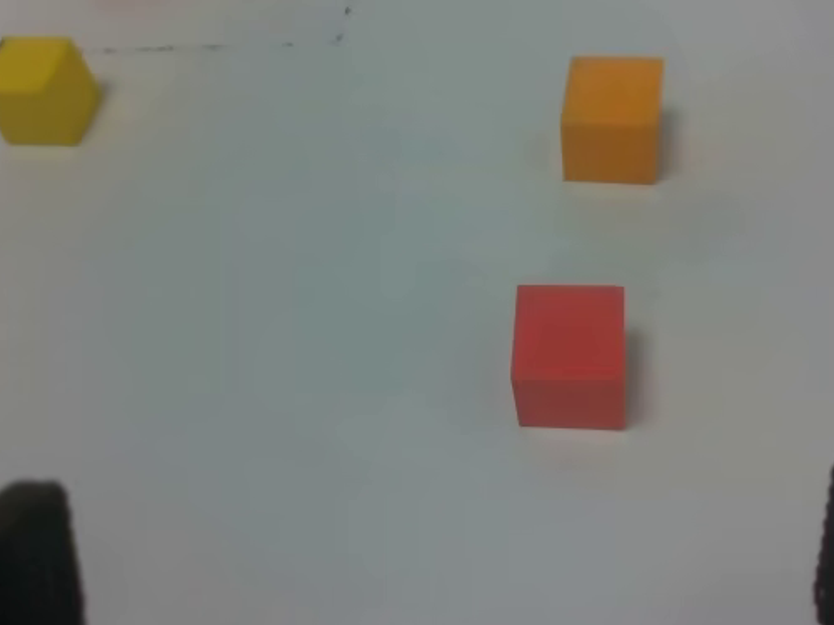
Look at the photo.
Operator: Looking at the picture, what's the actual width of the orange cube located at [614, 117], in cm? Just the number.
Robot: 4.1
Operator: Give me the width of the red cube located at [569, 354], please. (Unit: cm) Just the number.
Robot: 4.0
Operator: How far away does the red cube located at [569, 354] sit from the point where this was shot, in cm? Just the number.
Robot: 36.6
Operator: What distance is there between the orange cube located at [614, 117] and the red cube located at [569, 354], in cm? Just the number.
Robot: 11.7
